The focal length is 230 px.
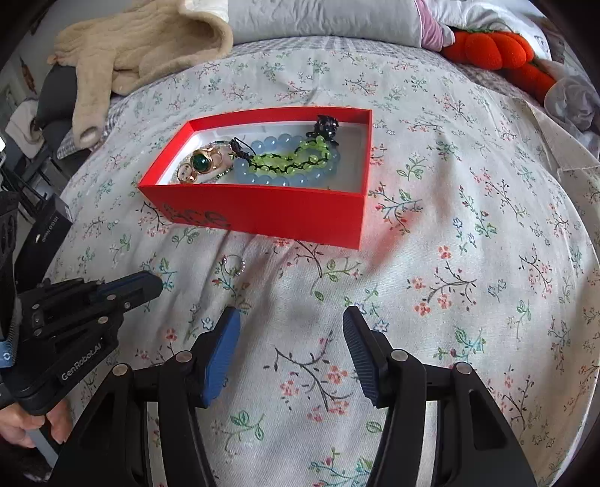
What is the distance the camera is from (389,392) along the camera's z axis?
0.201ft

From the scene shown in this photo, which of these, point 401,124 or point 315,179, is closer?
point 315,179

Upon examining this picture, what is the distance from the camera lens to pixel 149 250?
0.191 metres

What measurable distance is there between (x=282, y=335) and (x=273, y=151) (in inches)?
5.16

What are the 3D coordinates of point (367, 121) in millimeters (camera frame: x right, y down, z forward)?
(56, -99, 146)

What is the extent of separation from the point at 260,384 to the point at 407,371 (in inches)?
3.46

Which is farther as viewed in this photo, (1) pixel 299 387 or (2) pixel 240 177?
(2) pixel 240 177

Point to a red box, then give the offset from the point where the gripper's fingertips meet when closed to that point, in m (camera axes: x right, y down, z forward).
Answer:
(285,214), offset (-0.006, -0.061, 0.012)

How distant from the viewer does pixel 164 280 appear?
17.4 centimetres

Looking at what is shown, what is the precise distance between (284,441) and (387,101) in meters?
0.407

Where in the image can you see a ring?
(234,265)

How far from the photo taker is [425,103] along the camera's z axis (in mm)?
264

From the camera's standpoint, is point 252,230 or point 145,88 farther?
point 145,88

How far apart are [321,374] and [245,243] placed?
0.110 m

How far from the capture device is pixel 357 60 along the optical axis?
288 millimetres

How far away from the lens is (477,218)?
0.150 meters

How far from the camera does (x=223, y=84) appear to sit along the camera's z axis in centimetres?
35.2

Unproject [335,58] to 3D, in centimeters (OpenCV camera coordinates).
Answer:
(7.5, -34.7, 29.6)

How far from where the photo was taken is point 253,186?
4.93 inches

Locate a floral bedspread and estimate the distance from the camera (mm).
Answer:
[469, 262], 137 mm
